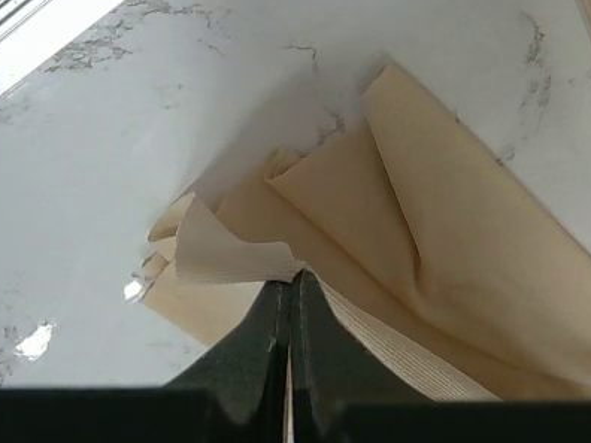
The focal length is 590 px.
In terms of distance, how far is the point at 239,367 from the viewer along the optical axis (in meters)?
0.086

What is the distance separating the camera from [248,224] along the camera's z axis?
0.240 m

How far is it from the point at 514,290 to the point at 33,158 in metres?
0.216

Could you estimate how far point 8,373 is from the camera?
0.283m

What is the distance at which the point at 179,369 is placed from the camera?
11.39 inches

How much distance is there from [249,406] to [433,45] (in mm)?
180

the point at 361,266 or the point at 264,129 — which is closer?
the point at 264,129

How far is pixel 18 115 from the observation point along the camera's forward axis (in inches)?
8.80

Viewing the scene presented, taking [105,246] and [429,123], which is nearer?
[429,123]

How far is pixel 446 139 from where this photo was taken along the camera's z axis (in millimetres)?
230

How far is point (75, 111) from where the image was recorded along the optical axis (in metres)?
0.220

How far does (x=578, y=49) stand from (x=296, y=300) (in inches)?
6.63

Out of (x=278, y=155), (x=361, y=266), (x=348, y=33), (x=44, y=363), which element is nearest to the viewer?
(x=348, y=33)

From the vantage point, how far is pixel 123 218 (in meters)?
0.244

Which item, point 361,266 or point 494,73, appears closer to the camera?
point 494,73

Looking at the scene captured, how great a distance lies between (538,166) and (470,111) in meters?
0.041

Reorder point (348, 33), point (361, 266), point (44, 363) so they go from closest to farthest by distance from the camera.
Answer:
1. point (348, 33)
2. point (361, 266)
3. point (44, 363)

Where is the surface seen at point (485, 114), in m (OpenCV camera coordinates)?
(0.076, -0.043, 0.231)

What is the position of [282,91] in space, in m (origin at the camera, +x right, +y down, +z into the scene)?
(-0.005, -0.049, 0.221)

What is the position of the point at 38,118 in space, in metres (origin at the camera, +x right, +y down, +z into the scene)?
(-0.098, -0.039, 0.222)

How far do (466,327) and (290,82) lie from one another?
0.466ft

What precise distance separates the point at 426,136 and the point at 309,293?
0.124 metres

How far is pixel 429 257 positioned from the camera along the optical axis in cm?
25.3
